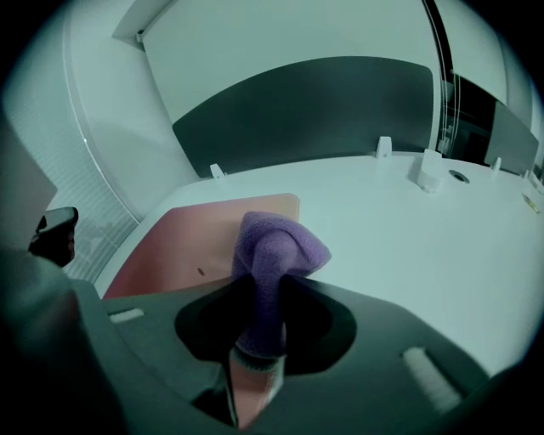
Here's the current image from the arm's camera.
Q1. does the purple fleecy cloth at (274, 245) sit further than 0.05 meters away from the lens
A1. Yep.

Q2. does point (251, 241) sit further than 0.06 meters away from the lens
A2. Yep.

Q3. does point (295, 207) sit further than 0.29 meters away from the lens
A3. Nope.

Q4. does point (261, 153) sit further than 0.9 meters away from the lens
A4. Nope.

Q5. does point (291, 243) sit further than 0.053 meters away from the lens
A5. Yep.

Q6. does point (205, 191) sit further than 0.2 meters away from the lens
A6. Yep.

